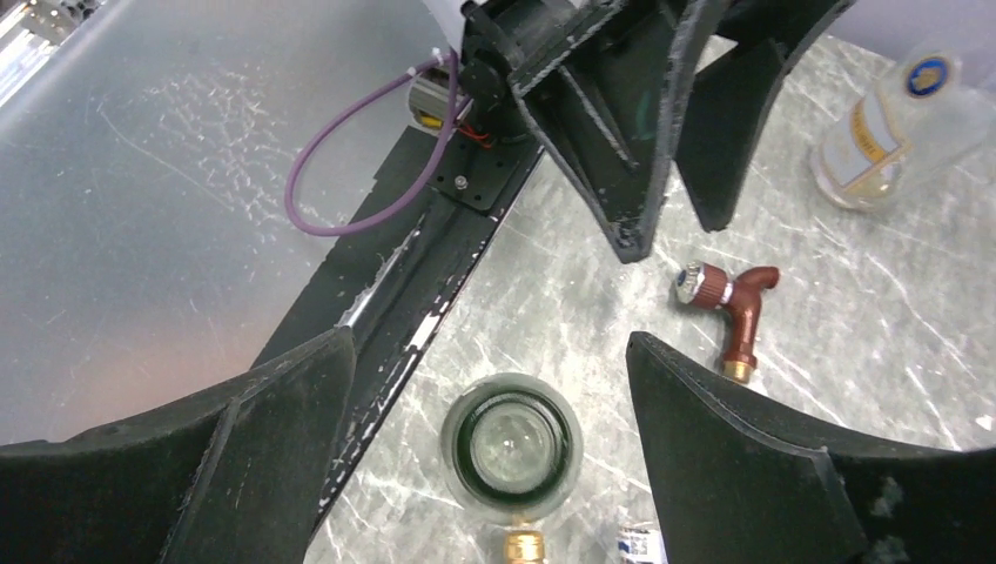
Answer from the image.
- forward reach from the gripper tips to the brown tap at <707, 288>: 18cm
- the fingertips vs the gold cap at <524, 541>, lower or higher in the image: higher
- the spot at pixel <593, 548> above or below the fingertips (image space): below
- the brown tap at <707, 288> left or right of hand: right
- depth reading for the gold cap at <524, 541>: 35cm
